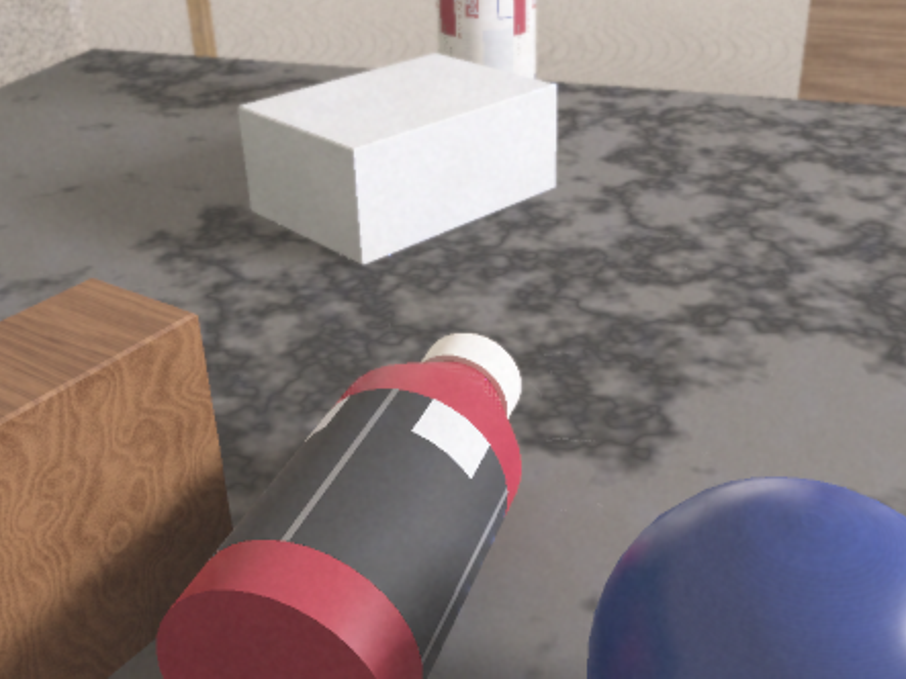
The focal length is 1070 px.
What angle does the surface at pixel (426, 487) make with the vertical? 52 deg
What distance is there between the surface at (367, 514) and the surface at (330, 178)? 0.24 metres
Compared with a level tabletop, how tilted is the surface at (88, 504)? 90 deg
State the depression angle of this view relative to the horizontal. 30 deg
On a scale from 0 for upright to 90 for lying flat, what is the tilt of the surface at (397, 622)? 31 deg
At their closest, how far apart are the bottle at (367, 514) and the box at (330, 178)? 0.13 metres
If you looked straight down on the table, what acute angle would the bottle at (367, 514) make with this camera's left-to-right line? 70 deg
